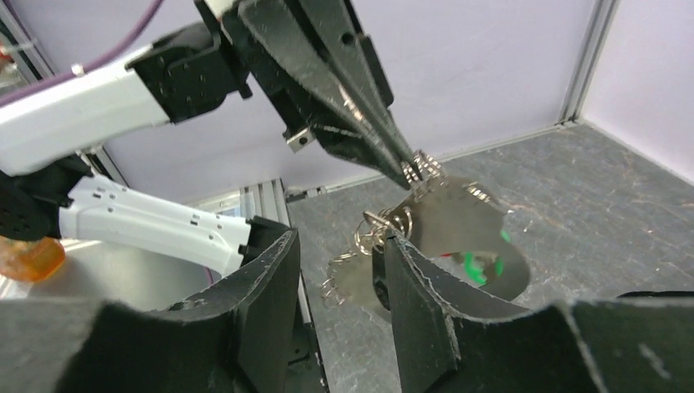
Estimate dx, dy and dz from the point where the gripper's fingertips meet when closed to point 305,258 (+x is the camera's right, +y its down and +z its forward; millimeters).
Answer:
(-66, 86, 451)

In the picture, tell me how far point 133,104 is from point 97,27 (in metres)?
0.365

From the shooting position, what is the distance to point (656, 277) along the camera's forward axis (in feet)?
1.634

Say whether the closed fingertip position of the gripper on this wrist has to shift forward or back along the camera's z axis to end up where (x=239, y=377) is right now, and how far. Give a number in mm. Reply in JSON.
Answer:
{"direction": "back", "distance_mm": 87}

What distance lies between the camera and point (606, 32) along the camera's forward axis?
72.7 cm

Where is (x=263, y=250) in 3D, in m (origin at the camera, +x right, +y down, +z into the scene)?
(-0.100, 0.064, 0.434)

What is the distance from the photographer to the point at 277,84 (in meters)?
0.202

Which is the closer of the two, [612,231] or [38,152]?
[38,152]

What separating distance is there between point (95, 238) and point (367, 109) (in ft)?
1.200

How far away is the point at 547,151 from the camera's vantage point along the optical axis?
740 mm

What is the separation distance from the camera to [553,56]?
29.97 inches

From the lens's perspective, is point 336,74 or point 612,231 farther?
point 612,231

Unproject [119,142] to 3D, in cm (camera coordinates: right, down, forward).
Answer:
(-41.0, -10.1, 63.9)

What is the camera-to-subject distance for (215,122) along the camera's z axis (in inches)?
26.08

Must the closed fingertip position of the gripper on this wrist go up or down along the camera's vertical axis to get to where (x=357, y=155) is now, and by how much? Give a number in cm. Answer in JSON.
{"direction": "up", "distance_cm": 4.2}

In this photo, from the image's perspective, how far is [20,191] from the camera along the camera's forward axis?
33.7 centimetres

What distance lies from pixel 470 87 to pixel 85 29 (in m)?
0.701

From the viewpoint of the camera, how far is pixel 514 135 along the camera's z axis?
806mm

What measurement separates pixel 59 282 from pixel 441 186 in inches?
28.73

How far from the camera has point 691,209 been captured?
58.1 centimetres

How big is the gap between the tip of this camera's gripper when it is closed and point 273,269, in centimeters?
5.4

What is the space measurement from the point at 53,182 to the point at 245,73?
0.823ft

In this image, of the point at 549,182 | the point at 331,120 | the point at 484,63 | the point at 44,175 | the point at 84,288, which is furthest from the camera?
the point at 484,63

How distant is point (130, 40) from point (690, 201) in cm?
83.4

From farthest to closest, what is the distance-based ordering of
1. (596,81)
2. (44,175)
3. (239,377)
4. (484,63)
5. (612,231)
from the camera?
(596,81) → (484,63) → (612,231) → (44,175) → (239,377)

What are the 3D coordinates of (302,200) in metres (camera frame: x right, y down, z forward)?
(-0.087, 0.005, 0.720)
